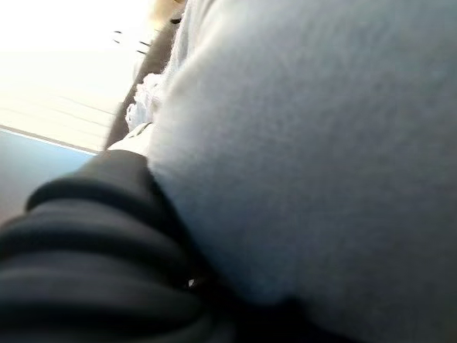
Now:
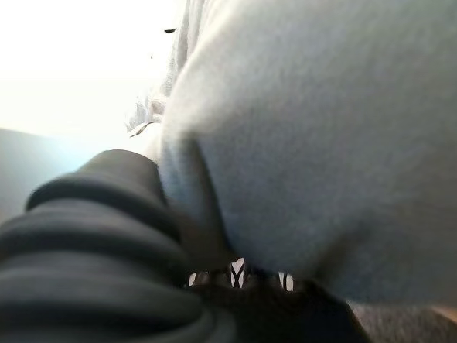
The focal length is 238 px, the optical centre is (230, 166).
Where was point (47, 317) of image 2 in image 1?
on the gripper
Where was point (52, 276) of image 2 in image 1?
on the gripper
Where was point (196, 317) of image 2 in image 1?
on the gripper
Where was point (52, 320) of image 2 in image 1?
on the gripper
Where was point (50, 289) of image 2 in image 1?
on the gripper
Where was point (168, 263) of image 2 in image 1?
on the gripper
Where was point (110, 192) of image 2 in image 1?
on the gripper
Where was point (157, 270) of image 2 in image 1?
on the gripper
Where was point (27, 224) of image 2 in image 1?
on the gripper
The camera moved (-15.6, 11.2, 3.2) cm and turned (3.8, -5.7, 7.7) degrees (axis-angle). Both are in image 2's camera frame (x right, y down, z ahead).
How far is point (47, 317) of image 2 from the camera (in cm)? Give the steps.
Same point in image 1: it moves with the camera, so can't triangulate
Estimated depth ≈ 3.9 cm
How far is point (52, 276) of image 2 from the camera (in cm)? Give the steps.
Same point in image 1: it moves with the camera, so can't triangulate
Estimated depth ≈ 4.1 cm
